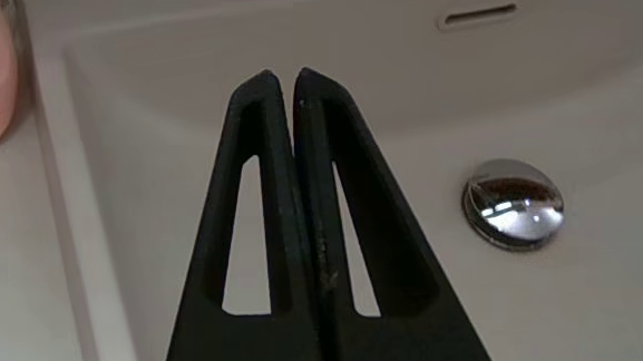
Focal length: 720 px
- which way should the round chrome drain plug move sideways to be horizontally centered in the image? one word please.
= left
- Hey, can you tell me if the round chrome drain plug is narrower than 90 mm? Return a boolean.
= true
